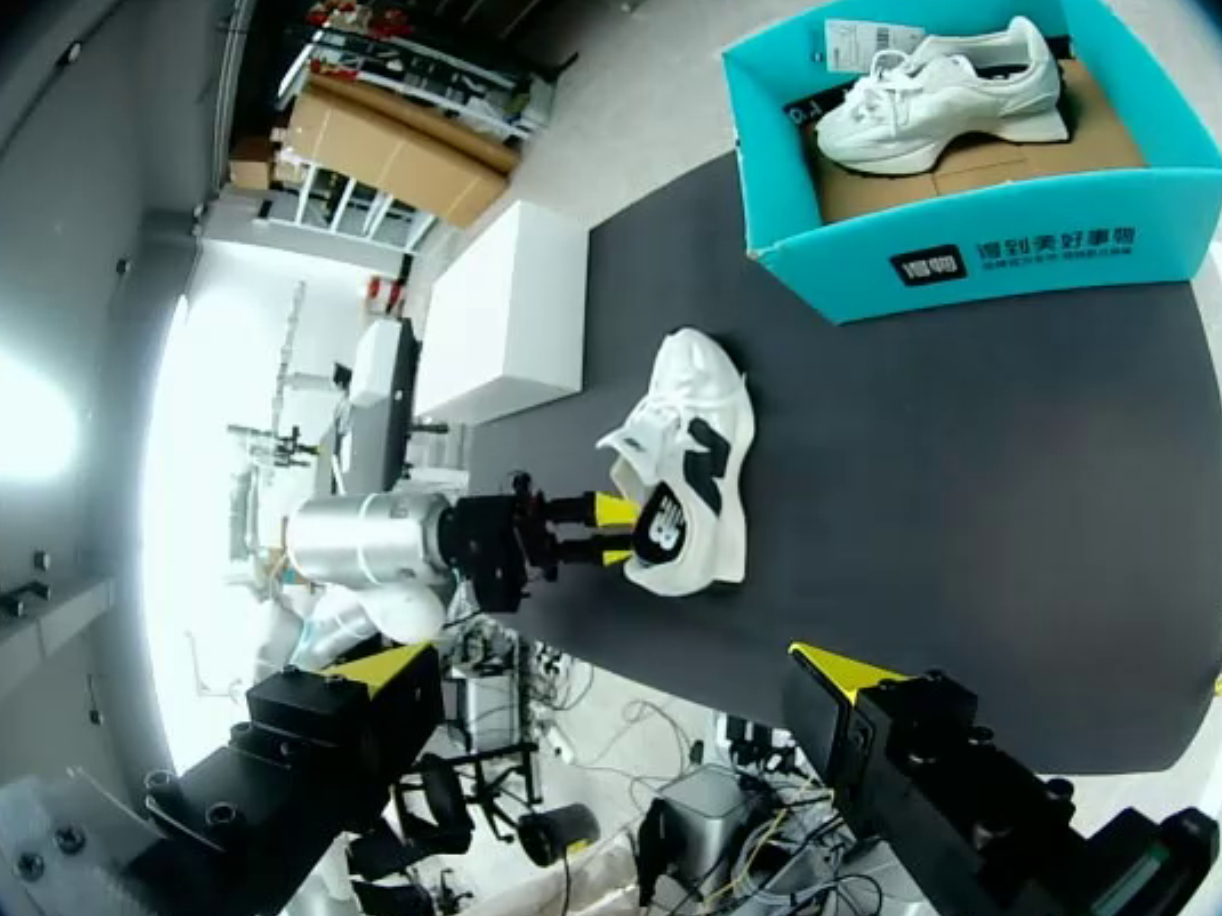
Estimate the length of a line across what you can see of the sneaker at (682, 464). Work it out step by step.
Real span ≈ 25.1 cm
Edges: (658, 353), (708, 583)
Span in pixels = √((708 - 658)² + (583 - 353)²) = 235 px
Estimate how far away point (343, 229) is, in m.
3.966
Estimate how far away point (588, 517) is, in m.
0.459
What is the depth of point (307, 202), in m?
3.613
